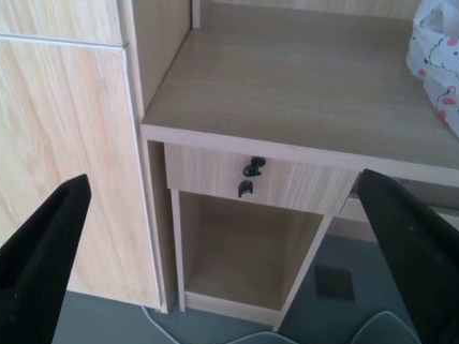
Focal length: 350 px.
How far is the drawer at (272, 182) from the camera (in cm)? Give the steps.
Actual size ≈ 29.2 cm
Opposite edges: (166, 167), (349, 193)
Apparent size = √((349 - 166)² + (193 - 167)²) = 185 px
Distance = focal length · actual size / apparent size = 350 · 29.2 / 185 = 55.2 cm
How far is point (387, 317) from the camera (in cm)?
105.4
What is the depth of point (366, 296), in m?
1.092
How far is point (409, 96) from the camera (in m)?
0.557
